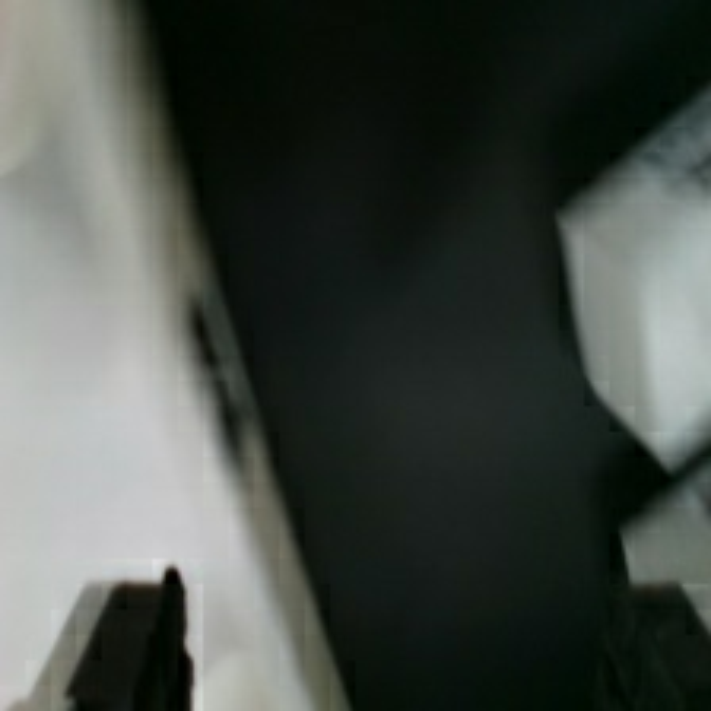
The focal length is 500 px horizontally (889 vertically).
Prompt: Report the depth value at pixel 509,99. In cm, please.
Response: 12.7 centimeters

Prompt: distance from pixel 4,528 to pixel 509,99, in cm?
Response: 13.9 centimeters

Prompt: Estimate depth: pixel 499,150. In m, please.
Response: 0.129 meters

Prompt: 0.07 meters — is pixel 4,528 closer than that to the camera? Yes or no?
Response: No

